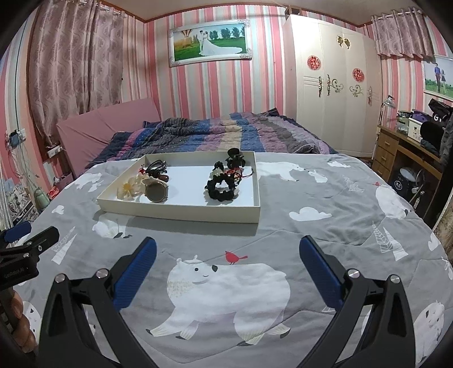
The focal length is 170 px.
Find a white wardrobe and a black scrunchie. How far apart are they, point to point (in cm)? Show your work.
White wardrobe: at (335, 97), depth ≈ 187.3 cm
Black scrunchie: at (222, 196), depth ≈ 33.0 cm
Gap in the image plane ≈ 199.2 cm
Depth gap = 187.3 - 33.0 = 154.3 cm
Total distance = sqrt(gap in the image plane^2 + depth gap^2) = sqrt(199.2^2 + 154.3^2) = 252.0 cm
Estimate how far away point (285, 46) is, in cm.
194.0
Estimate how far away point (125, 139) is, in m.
1.51
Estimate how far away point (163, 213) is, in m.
0.28
